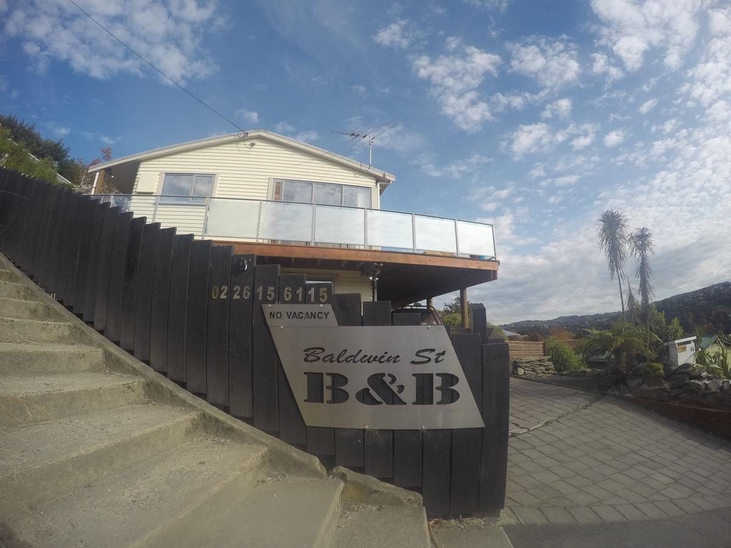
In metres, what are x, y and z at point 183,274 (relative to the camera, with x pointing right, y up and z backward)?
(-1.71, 0.00, -3.31)

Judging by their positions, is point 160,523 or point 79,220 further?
point 79,220

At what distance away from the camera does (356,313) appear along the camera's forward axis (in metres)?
3.00

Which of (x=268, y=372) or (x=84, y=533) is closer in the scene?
(x=84, y=533)

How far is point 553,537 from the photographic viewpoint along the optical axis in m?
2.84

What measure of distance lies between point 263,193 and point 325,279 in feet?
12.3

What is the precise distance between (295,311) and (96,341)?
196cm

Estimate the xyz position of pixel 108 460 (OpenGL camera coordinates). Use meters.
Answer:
(-1.44, -1.04, -1.98)

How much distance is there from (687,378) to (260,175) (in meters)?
11.7

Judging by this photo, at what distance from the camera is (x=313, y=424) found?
2973 mm

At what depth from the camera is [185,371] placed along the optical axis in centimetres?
316

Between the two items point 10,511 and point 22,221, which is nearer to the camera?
point 10,511

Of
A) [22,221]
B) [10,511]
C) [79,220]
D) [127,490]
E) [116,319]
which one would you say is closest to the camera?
[10,511]

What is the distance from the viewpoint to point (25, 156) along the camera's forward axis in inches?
316

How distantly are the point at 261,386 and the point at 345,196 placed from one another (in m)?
8.64

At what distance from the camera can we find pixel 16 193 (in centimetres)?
512

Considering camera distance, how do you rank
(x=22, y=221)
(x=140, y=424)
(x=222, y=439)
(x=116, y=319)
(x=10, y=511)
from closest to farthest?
(x=10, y=511), (x=140, y=424), (x=222, y=439), (x=116, y=319), (x=22, y=221)

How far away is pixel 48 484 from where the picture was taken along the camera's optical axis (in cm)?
167

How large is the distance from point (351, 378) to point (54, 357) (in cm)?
232

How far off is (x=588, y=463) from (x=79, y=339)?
5.97 metres

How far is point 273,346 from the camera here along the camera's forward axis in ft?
10.0

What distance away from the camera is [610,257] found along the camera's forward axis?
26031 millimetres

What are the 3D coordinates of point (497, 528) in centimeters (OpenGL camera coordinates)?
(106, -204, -282)
